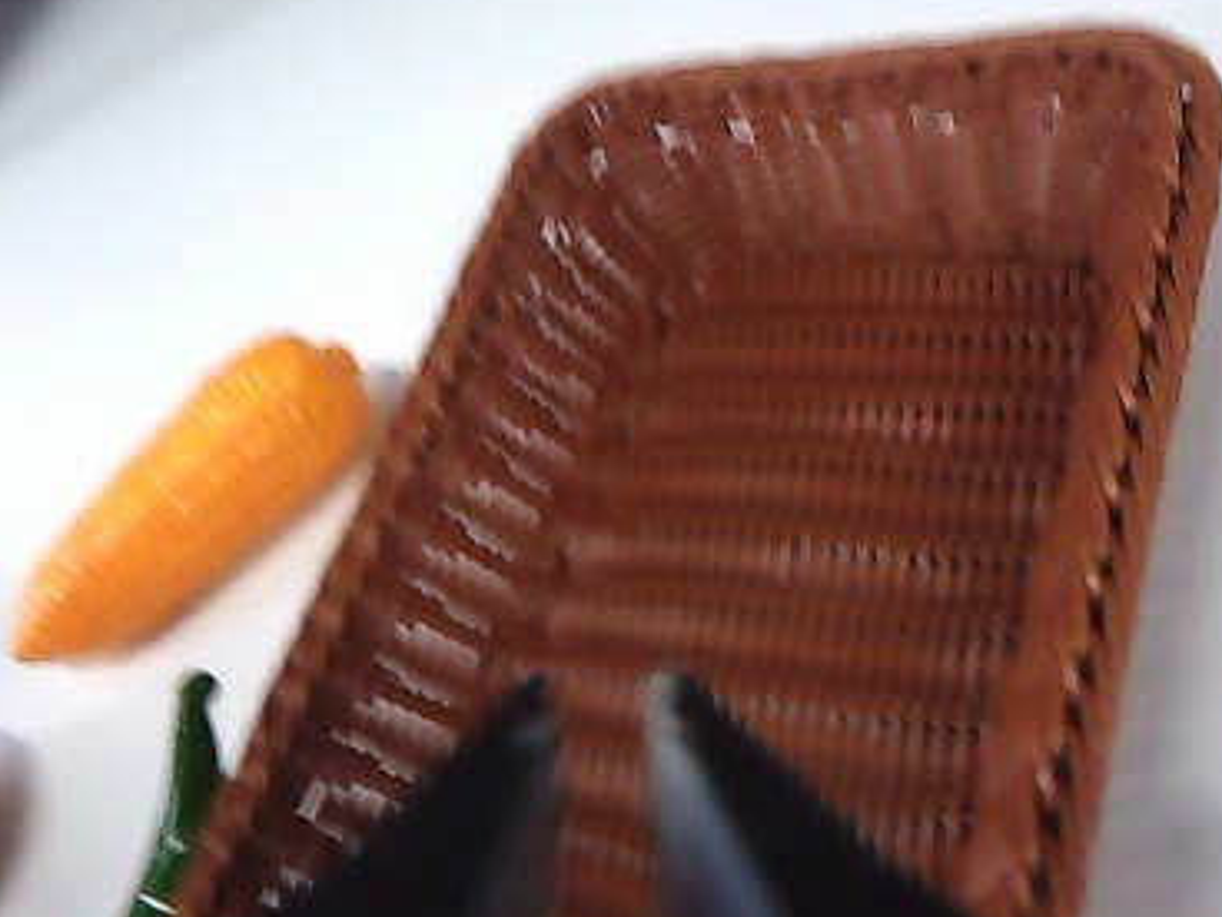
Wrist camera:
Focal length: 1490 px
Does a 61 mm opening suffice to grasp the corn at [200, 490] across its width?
yes
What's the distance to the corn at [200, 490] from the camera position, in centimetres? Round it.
approximately 44 cm
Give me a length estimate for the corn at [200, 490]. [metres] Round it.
approximately 0.13 m
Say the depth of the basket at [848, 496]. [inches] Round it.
approximately 15 in
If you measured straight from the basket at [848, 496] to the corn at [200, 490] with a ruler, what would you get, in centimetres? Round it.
approximately 19 cm
